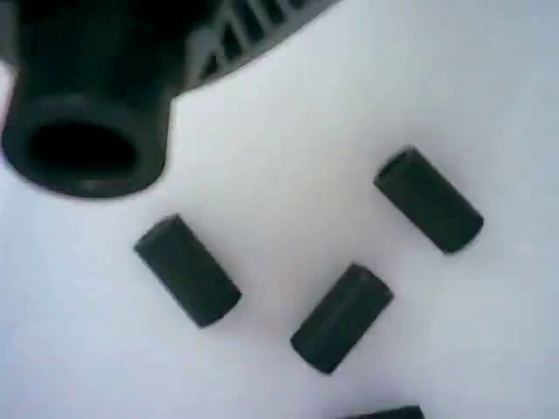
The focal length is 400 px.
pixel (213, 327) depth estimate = 27.3 cm.
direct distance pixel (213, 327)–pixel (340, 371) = 9.1 cm.
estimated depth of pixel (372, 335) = 27.6 cm.
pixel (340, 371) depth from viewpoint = 26.9 cm.
